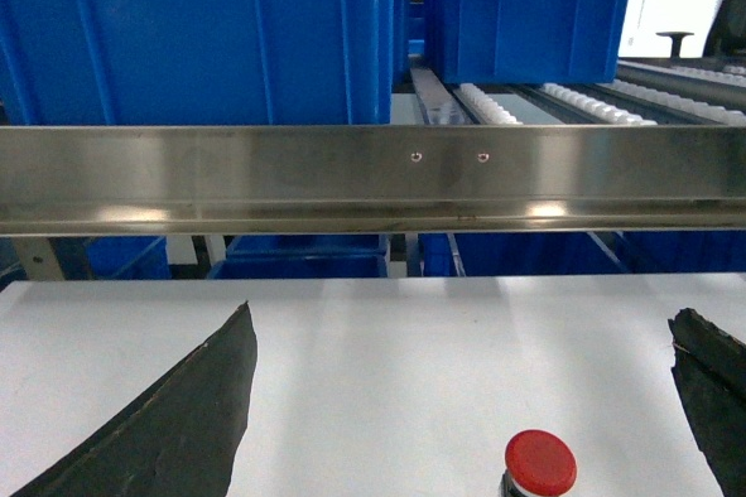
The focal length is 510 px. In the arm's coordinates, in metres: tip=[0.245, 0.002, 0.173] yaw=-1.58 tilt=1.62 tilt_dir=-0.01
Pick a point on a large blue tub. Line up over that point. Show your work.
Large blue tub: pixel (201, 19)
Going straight down, the gripper lands: below the picture
Gap right in the picture ≈ -0.171 m
Gap up in the picture ≈ 0.340 m
Picture right, in the arm's axes = (cos(yaw), sin(yaw)) = (cos(-1.58), sin(-1.58)) = (-0.009, -1.000)
Picture up, in the arm's axes = (-sin(yaw), cos(yaw)) = (1.000, -0.009)
Move = gap right · picture right + gap up · picture up = -0.171 · (-0.009, -1.000) + 0.340 · (1.000, -0.009) = (0.342, 0.168) m
Target = tip + move = (0.245, 0.002) + (0.342, 0.168) = (0.587, 0.170) m
Distance to move = √(0.342² + 0.168²) = 0.381 m
Lined up before moving (within 0.02 m)? 0.381 ≥ 0.02, so no
